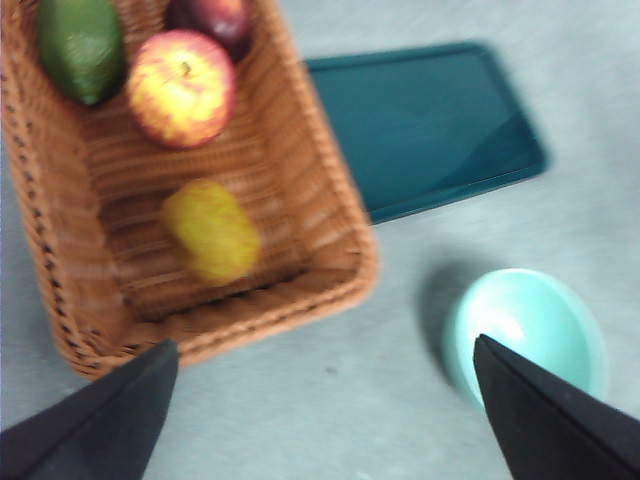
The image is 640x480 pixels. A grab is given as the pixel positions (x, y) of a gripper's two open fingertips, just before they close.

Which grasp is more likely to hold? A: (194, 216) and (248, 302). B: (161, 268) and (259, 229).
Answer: B

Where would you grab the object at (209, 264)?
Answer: [[159, 265], [252, 217]]

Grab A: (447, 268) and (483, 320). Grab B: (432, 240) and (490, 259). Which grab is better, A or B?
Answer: A

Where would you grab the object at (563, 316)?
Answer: [[488, 264], [496, 302]]

